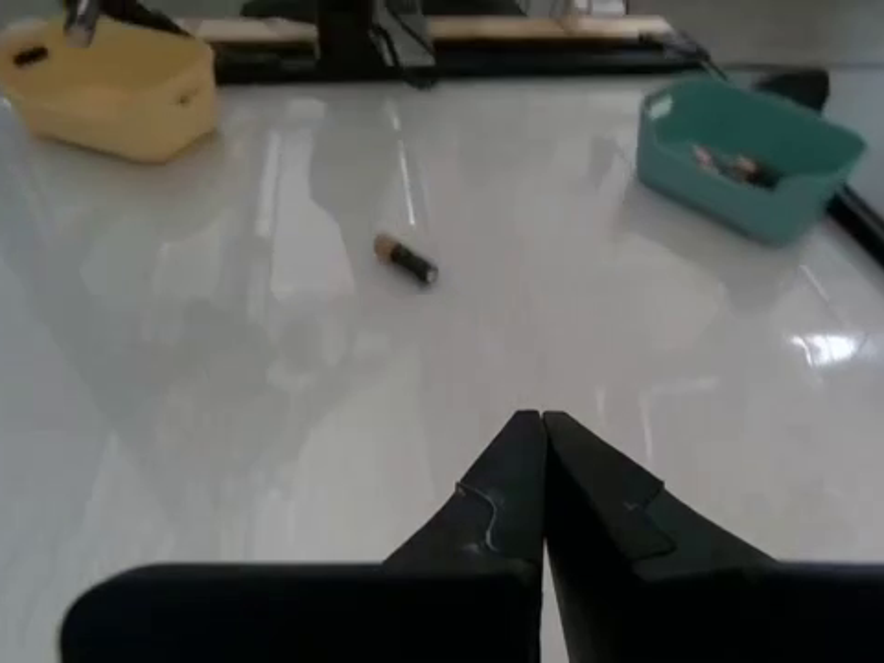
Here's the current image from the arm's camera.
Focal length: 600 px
Operator: If we cropped this photo down to only its right half, would the pale yellow bin at (x=100, y=83) still be in it?
a: yes b: no
Robot: b
Operator: Relative to the pale yellow bin at (x=100, y=83), is steering to the left a move away from or toward it?
a: toward b: away from
Robot: a
Operator: Which image direction, left or right, takes a centred tool toward the green bin at (x=743, y=122)?
a: right b: left
Robot: a
